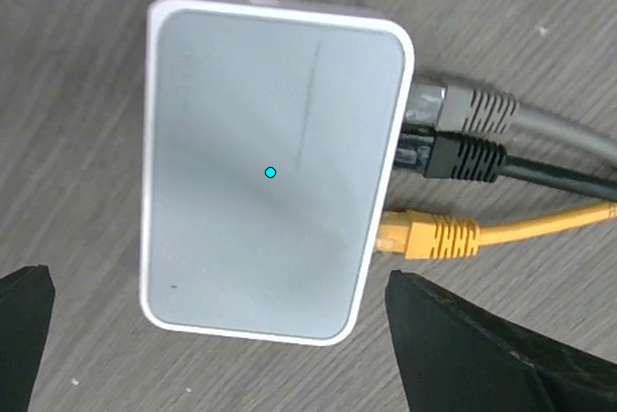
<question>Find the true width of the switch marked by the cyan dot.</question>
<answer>7 cm</answer>
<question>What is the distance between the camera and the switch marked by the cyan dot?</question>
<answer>16 cm</answer>
